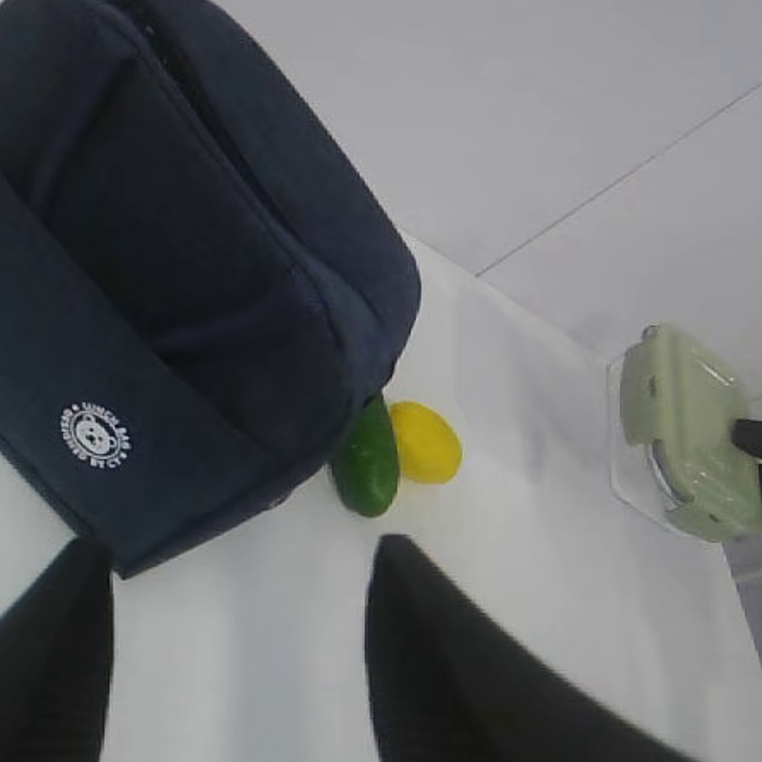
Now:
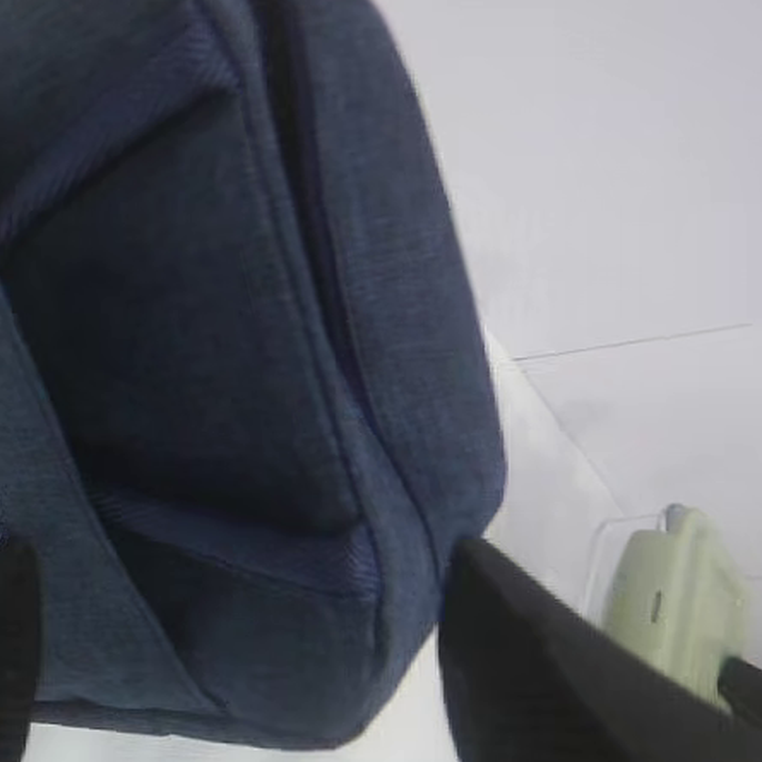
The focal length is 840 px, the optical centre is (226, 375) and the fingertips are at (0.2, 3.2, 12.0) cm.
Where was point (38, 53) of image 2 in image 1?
[24, 88]
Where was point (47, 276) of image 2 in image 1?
[74, 218]
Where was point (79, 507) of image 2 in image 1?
[139, 350]
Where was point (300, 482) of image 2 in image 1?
[256, 264]
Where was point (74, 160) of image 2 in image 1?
[66, 139]
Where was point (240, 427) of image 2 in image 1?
[216, 256]
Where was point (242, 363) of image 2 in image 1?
[197, 209]
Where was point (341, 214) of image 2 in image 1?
[238, 131]
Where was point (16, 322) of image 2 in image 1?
[65, 251]
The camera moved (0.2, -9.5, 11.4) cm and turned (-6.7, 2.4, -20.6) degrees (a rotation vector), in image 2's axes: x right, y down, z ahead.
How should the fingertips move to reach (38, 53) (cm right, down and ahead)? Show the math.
Match in image 1: (24, 88)
Lens distortion: small
Without the rotation = (24, 88) rotated by (6.7, -2.4, 20.6) degrees = (115, -92)
Shift in y = -92 - 53 = -145 px
Pixels from centre = -92 - 375 = -467 px
Depth = (focal length * move down - pixels from centre * move ahead) / shift = (840 * (-9.5) - (-467) * 11.4) / (-145) = (-7980 - (-5323.8)) / (-145) = -2656.2 / (-145) = 18.3 cm
Right of the camera = (x - centre x) * depth / focal length = (38 - 226) * 18.3 / 840 = -4.1 cm
Down from the camera = (y - centre y) * depth / focal length = (53 - 375) * 18.3 / 840 = -7.0 cm
Offset = (right, down, depth) - fingertips = (-4.1, -7.0, 18.3) - (0.2, 3.2, 12.0) = (-4.3, -10.2, 6.3) cm
Between the fingers? no
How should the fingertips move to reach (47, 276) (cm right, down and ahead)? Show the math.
Match in image 1: (74, 218)
Lens distortion: small
Without the rotation = (74, 218) rotated by (6.7, -2.4, 20.6) degrees = (118, 62)
Shift in y = 62 - 276 = -214 px
Pixels from centre = 62 - 375 = -313 px
Depth = (focal length * move down - pixels from centre * move ahead) / shift = (840 * (-9.5) - (-313) * 11.4) / (-214) = (-7980 - (-3568.2)) / (-214) = -4411.8 / (-214) = 20.6 cm
Right of the camera = (x - centre x) * depth / focal length = (47 - 226) * 20.6 / 840 = -4.4 cm
Down from the camera = (y - centre y) * depth / focal length = (276 - 375) * 20.6 / 840 = -2.4 cm
Offset = (right, down, depth) - fingertips = (-4.4, -2.4, 20.6) - (0.2, 3.2, 12.0) = (-4.6, -5.6, 8.6) cm
Between the fingers? no
